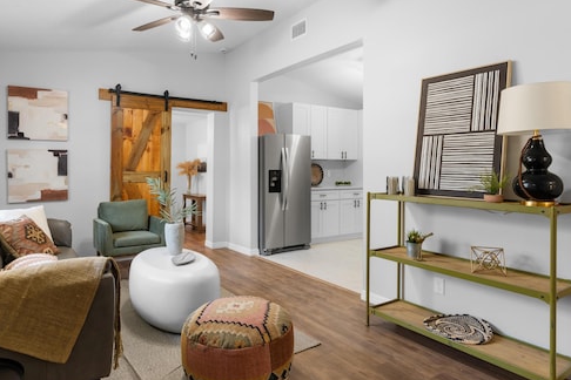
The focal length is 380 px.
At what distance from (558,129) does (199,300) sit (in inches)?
98.5

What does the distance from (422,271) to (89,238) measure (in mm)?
3985

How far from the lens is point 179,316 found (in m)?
2.69

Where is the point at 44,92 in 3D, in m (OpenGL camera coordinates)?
(-2.98, 1.21, -4.34)

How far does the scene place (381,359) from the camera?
8.41 ft

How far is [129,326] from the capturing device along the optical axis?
2.86 metres

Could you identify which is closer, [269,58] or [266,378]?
[266,378]

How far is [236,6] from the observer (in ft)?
12.7

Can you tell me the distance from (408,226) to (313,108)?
350 centimetres

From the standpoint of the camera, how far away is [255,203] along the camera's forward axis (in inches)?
212

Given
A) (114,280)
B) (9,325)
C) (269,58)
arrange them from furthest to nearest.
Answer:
(269,58) > (114,280) > (9,325)

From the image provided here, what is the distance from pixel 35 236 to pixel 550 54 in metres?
4.00

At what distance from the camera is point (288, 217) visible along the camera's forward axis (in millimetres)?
5564

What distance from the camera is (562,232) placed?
2413 mm

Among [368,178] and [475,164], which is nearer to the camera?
[475,164]

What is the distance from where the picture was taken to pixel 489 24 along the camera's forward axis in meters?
2.68

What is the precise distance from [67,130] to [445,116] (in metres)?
4.28

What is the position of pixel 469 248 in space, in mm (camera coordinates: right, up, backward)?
(1310, -412, -2850)

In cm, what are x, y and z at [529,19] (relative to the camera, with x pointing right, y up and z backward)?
(154, 110, -249)

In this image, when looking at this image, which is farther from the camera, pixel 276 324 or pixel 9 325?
pixel 276 324

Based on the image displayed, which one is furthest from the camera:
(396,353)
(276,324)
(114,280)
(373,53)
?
(373,53)

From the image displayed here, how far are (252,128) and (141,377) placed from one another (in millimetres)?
3704

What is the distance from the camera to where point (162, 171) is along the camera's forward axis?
523 cm
